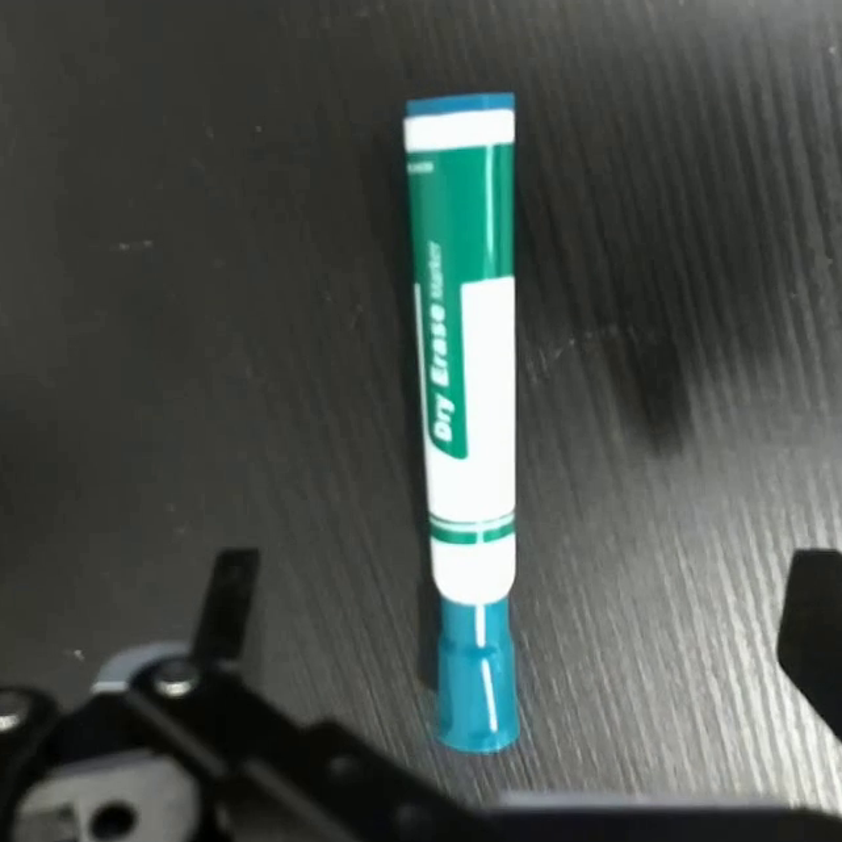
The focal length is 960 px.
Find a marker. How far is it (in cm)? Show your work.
Pixel: (474, 394)
Edge pixels: (458, 96), (463, 752)
Size in pixels = sqrt((463 - 458)^2 + (752 - 96)^2) = 656 px
Real size ≈ 13.5 cm
Distance = focal length * real size / size in pixels = 960 * 13.5 / 656 = 19.8 cm
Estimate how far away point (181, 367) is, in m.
0.208
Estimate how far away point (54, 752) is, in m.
0.106
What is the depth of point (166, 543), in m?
0.224
